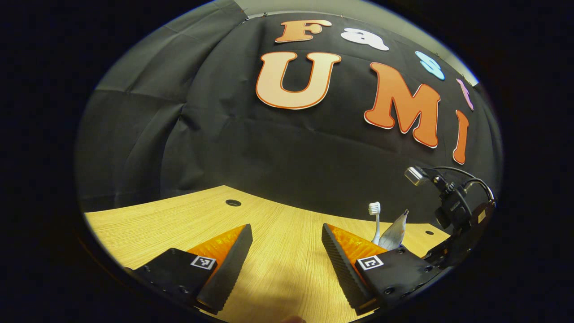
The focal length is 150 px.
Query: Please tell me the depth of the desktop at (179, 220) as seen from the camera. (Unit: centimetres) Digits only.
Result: 26.4
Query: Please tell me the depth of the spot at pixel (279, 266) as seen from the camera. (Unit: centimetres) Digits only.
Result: 21.2
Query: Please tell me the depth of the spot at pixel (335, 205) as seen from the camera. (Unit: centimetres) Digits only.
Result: 51.1
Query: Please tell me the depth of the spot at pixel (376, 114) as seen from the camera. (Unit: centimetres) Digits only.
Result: 42.3
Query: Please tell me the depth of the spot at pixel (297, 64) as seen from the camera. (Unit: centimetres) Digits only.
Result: 45.7
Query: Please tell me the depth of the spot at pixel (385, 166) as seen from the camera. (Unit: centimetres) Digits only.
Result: 45.2
